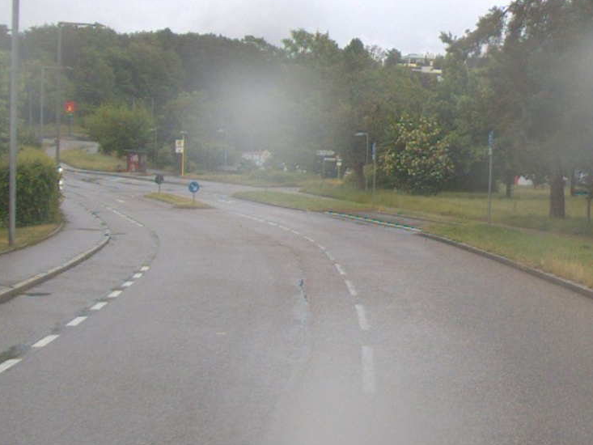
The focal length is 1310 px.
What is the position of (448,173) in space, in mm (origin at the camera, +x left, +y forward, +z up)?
(-9070, 78034, 2774)

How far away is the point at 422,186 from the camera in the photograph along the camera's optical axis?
77668 millimetres

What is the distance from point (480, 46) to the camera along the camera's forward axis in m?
50.0

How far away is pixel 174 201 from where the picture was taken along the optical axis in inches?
3056

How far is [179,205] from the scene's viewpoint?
74191mm

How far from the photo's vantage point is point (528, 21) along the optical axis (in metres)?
49.1

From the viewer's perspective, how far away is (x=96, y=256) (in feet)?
101

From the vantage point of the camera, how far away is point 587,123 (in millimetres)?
36324

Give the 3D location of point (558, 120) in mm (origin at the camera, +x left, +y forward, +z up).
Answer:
(-8871, 43773, 3302)

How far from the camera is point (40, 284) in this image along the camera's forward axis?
73.0ft

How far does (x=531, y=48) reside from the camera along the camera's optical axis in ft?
158

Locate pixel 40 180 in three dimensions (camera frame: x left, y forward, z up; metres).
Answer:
(8.40, 45.28, 1.34)
